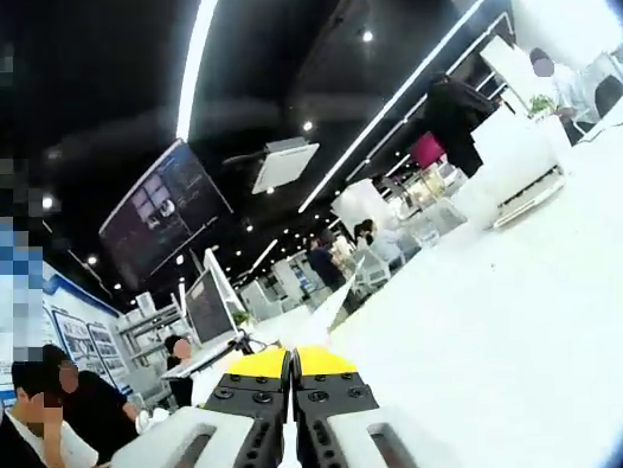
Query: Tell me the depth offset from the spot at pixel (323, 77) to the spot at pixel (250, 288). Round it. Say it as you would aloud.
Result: four feet
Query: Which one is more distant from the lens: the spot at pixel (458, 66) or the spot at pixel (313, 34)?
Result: the spot at pixel (458, 66)
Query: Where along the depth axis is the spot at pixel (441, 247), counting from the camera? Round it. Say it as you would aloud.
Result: three feet
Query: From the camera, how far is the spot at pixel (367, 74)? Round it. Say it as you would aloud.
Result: ten feet
